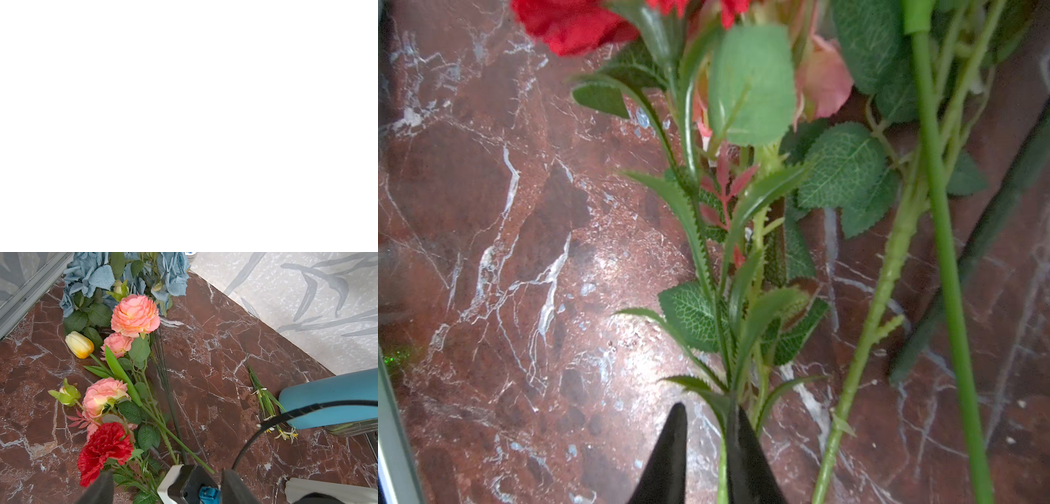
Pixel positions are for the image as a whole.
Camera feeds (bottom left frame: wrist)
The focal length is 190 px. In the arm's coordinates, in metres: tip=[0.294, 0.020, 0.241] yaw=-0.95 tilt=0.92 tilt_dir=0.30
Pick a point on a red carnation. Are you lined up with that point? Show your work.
Red carnation: at (105, 448)
Spot straight below the gripper: (119, 466)
Error right in the picture ≈ -0.020 m
Error up in the picture ≈ 0.019 m
Picture right, in the arm's axes = (cos(yaw), sin(yaw)) = (cos(-0.95), sin(-0.95)) = (0.582, -0.813)
Picture up, in the arm's axes = (-sin(yaw), cos(yaw)) = (0.813, 0.582)
Move = error right × picture right + error up × picture up = -0.020 × (0.582, -0.813) + 0.019 × (0.813, 0.582) = (0.004, 0.027) m
New position = tip + move = (0.294, 0.020) + (0.004, 0.027) = (0.298, 0.047) m
Length of the move = √(0.004² + 0.027²) = 0.027 m
Lined up (within 0.02 m)? 0.027 ≥ 0.02, so no
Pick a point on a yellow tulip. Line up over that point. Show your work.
Yellow tulip: at (78, 344)
Spot straight below the gripper: (119, 466)
Error right in the picture ≈ -0.073 m
Error up in the picture ≈ 0.166 m
Picture right, in the arm's axes = (cos(yaw), sin(yaw)) = (cos(-0.95), sin(-0.95)) = (0.582, -0.813)
Picture up, in the arm's axes = (-sin(yaw), cos(yaw)) = (0.813, 0.582)
Move = error right × picture right + error up × picture up = -0.073 × (0.582, -0.813) + 0.166 × (0.813, 0.582) = (0.092, 0.156) m
New position = tip + move = (0.294, 0.020) + (0.092, 0.156) = (0.386, 0.176) m
Length of the move = √(0.092² + 0.156²) = 0.181 m
Lined up before the move (within 0.02 m)? 0.181 ≥ 0.02, so no
